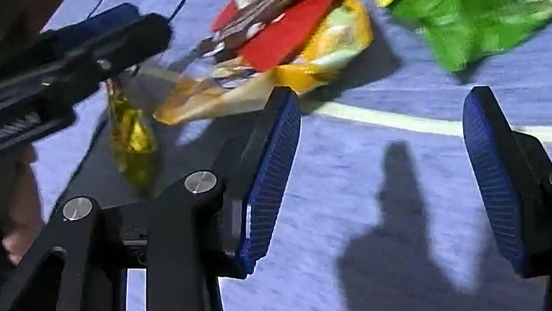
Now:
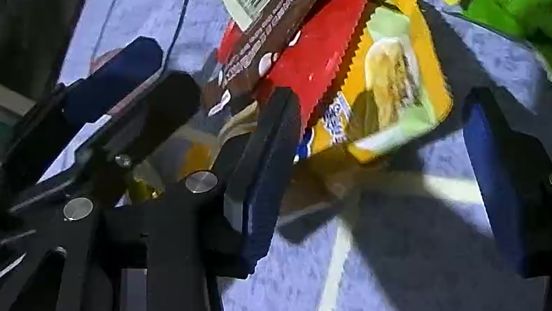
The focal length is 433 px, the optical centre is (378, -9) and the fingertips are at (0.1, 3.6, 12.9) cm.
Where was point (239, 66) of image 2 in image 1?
[233, 29]
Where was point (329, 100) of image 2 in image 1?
[292, 58]
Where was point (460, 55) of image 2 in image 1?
[381, 40]
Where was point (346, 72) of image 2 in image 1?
[308, 43]
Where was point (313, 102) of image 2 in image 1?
[280, 56]
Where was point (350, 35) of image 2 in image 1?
[315, 20]
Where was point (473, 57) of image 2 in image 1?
[389, 43]
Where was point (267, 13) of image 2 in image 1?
out of view
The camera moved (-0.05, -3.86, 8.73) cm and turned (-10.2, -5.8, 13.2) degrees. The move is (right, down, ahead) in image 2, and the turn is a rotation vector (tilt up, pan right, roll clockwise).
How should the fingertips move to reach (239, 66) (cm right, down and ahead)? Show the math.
In image 1: (233, 29)
Lens distortion: small
Corrected for the turn = (233, 29) rotated by (10.2, 5.8, -13.2) degrees = (284, -21)
Parallax in y = -21 - 66 = -87 px
Pixels from centre = -21 - (-9) = -12 px
Depth = (focal length * move down - pixels from centre * move ahead) / parallax = (433 * (-3.86) - (-12) * 8.73) / (-87) = (-1671.38 - (-104.76)) / (-87) = -1566.62 / (-87) = 18.0 cm
Right of the camera: about -6.0 cm
Down from the camera: about 3.2 cm
Offset = (right, down, depth) - fingertips = (-6.0, 3.2, 18.0) - (0.1, 3.6, 12.9) = (-6.1, -0.4, 5.1) cm
Between the fingers? no
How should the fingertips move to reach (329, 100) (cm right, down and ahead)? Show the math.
In image 1: (292, 58)
Lens distortion: small
Corrected for the turn = (292, 58) rotated by (10.2, 5.8, -13.2) degrees = (346, -7)
Parallax in y = -7 - 100 = -107 px
Pixels from centre = -7 - (-9) = 2 px
Depth = (focal length * move down - pixels from centre * move ahead) / parallax = (433 * (-3.86) - 2 * 8.73) / (-107) = (-1671.38 - 17.46) / (-107) = -1688.84 / (-107) = 15.8 cm
Right of the camera: about -1.9 cm
Down from the camera: about 4.1 cm
Offset = (right, down, depth) - fingertips = (-1.9, 4.1, 15.8) - (0.1, 3.6, 12.9) = (-2.0, 0.5, 2.9) cm
Between the fingers? no
